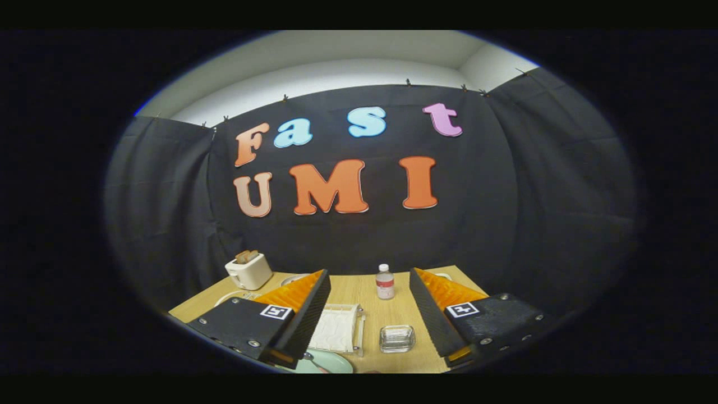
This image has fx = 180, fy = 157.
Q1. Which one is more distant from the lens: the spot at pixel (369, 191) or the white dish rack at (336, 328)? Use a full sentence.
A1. Between the spot at pixel (369, 191) and the white dish rack at (336, 328), the one lying at greater depth is the spot at pixel (369, 191).

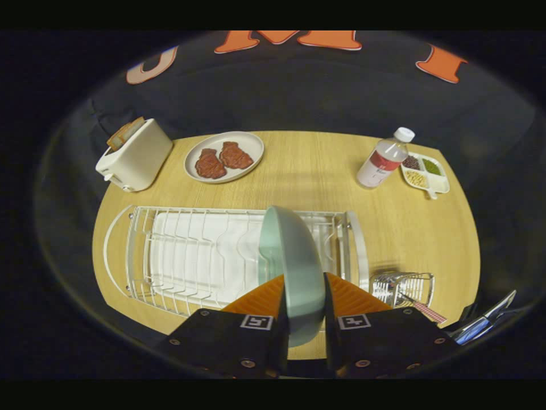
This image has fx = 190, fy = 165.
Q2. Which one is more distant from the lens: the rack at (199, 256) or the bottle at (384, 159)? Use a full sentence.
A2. Between the rack at (199, 256) and the bottle at (384, 159), the one lying at greater depth is the rack.

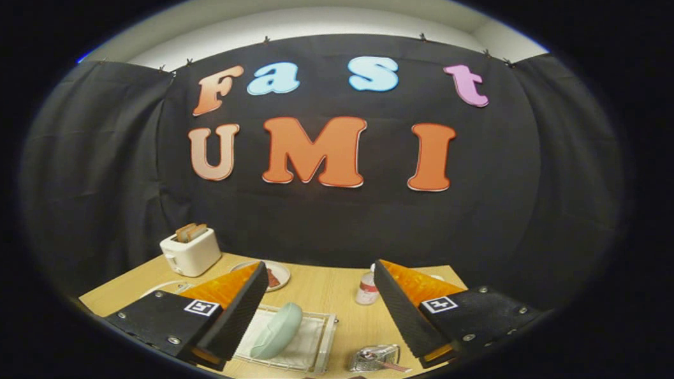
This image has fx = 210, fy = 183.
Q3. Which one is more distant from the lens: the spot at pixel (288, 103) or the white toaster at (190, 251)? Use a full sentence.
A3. Between the spot at pixel (288, 103) and the white toaster at (190, 251), the one lying at greater depth is the spot at pixel (288, 103).

